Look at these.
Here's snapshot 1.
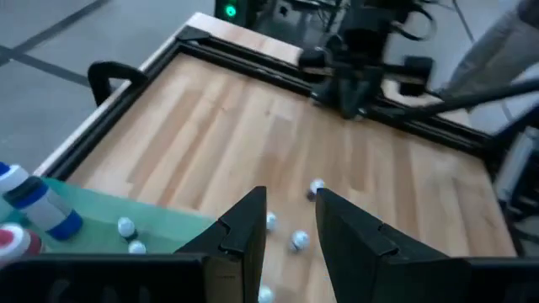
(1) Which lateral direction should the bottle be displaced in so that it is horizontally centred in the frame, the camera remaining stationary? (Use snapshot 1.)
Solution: right
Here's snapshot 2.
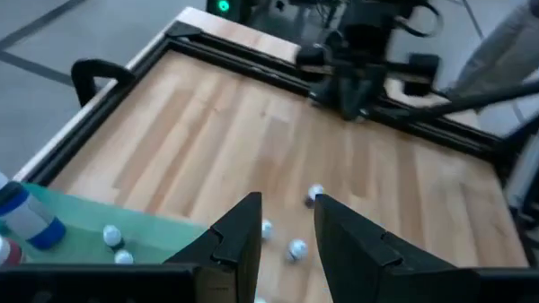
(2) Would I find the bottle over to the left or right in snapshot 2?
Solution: left
